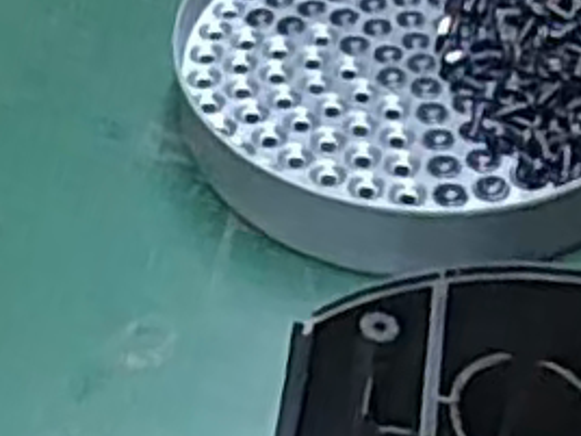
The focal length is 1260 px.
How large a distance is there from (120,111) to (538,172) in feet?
0.34

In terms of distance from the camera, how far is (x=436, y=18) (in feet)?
1.00

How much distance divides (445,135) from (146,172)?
69mm

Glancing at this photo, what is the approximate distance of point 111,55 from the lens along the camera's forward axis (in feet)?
1.05

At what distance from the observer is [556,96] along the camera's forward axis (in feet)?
0.90

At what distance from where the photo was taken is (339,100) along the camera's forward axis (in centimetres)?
28.8

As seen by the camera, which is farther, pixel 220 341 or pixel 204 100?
pixel 204 100

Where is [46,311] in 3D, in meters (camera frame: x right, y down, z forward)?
(-0.050, 0.019, 0.262)

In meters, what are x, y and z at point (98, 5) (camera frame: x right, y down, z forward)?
(-0.052, -0.057, 0.336)

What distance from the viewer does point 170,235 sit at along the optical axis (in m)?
0.28

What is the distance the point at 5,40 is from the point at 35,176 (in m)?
0.06

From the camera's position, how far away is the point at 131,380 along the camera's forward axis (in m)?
0.25

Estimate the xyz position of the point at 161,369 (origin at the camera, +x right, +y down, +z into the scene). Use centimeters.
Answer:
(-2.6, 3.0, 25.2)

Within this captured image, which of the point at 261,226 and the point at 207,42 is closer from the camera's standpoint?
the point at 261,226

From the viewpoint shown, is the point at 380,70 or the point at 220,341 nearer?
the point at 220,341

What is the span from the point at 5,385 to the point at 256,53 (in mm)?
100

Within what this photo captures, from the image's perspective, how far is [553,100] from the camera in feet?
0.90

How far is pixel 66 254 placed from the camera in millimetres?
272

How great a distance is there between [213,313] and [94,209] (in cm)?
4.1

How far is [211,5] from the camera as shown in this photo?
0.31 meters
